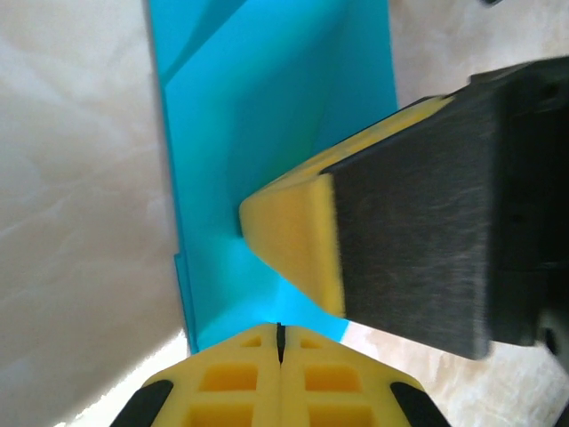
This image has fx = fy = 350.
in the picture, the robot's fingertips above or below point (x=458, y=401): Above
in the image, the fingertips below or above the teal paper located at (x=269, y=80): Below
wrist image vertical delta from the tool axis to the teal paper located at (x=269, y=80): Up 6.2 centimeters
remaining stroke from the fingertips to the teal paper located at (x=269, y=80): 5.0 centimeters
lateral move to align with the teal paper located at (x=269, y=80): Left 0.4 centimeters
